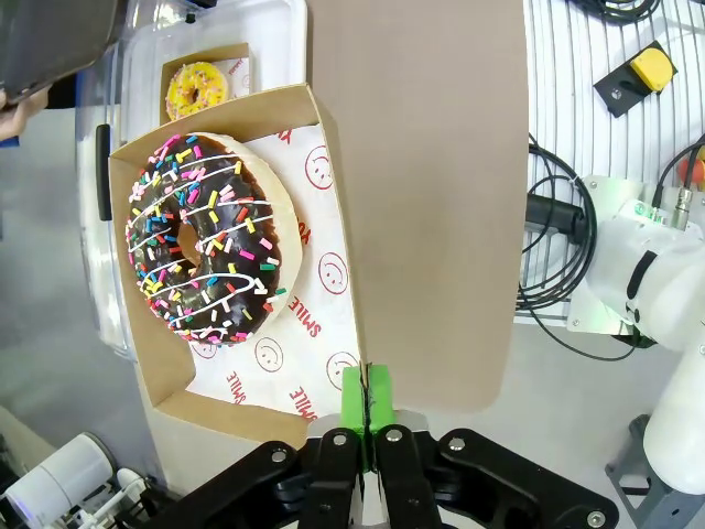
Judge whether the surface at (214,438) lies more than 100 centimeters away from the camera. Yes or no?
yes
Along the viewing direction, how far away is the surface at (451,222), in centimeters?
44.1 centimeters
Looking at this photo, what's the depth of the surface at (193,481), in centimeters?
206.4 centimeters
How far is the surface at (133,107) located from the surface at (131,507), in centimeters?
276.8 centimeters
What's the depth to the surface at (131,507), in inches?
83.6 inches
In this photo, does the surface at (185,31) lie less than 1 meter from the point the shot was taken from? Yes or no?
yes
